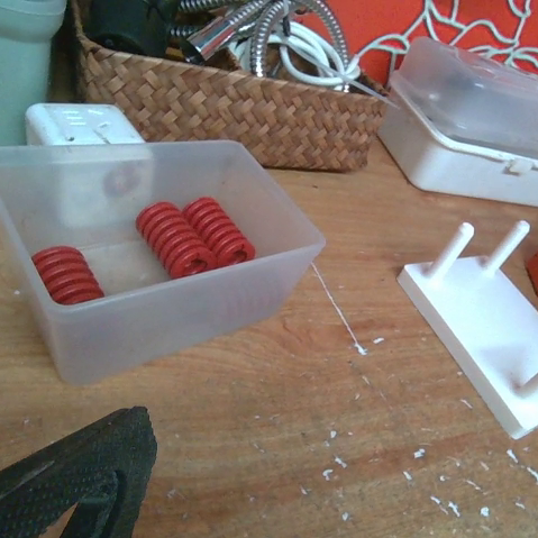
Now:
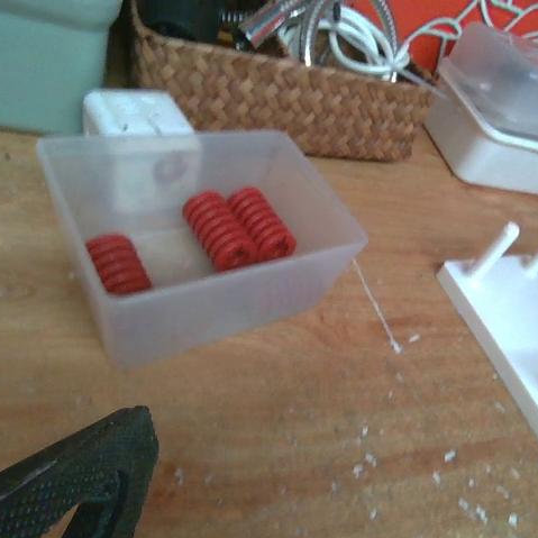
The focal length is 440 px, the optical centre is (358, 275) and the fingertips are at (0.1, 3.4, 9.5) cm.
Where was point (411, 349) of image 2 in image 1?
[376, 351]
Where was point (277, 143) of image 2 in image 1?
[233, 152]
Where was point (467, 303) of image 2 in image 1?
[429, 304]
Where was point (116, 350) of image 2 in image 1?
[67, 366]
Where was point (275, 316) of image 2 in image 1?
[236, 324]
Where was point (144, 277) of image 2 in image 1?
[96, 289]
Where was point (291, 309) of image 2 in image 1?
[252, 316]
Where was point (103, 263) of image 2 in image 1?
[51, 275]
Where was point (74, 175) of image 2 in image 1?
[17, 187]
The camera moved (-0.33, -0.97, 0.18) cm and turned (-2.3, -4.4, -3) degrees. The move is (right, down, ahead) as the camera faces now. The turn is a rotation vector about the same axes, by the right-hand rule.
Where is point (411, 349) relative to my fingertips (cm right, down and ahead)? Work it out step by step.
Match in image 1: (376, 351)
Lens distortion: small
Corrected for the turn = (376, 351) rotated by (2.3, 4.4, 3) degrees = (406, 335)
Shift in y = 335 − 349 = -14 px
Pixels from centre = 335 − 275 = 60 px
Depth = (focal length × move down − pixels from centre × move ahead) ÷ shift = (440 × (-0.97) − 60 × 0.18) ÷ (-14) = (-426.8 − 10.8) ÷ (-14) = -437.6 ÷ (-14) = 31.3 cm
Right of the camera = (x − centre x) × depth ÷ focal length = (411 − 358) × 31.3 ÷ 440 = 3.8 cm
Down from the camera = (y − centre y) × depth ÷ focal length = (349 − 275) × 31.3 ÷ 440 = 5.3 cm
Offset = (right, down, depth) − fingertips = (3.8, 5.3, 31.3) − (0.1, 3.4, 9.5) = (3.7, 1.9, 21.8) cm
Would closing now pinch that exact spot? no
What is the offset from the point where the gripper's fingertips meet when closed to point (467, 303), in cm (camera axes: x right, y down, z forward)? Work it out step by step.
Match in image 1: (429, 304)
Lens distortion: small
Corrected for the turn = (429, 304) rotated by (2.3, 4.4, 3) degrees = (463, 291)
Shift in y = 291 − 303 = -12 px
Pixels from centre = 291 − 275 = 16 px
Depth = (focal length × move down − pixels from centre × move ahead) ÷ shift = (440 × (-0.97) − 16 × 0.18) ÷ (-12) = (-426.8 − 2.88) ÷ (-12) = -429.68 ÷ (-12) = 35.8 cm
Right of the camera = (x − centre x) × depth ÷ focal length = (467 − 358) × 35.8 ÷ 440 = 8.9 cm
Down from the camera = (y − centre y) × depth ÷ focal length = (303 − 275) × 35.8 ÷ 440 = 2.3 cm
Offset = (right, down, depth) − fingertips = (8.9, 2.3, 35.8) − (0.1, 3.4, 9.5) = (8.8, -1.1, 26.3) cm
Would closing now pinch that exact spot? no
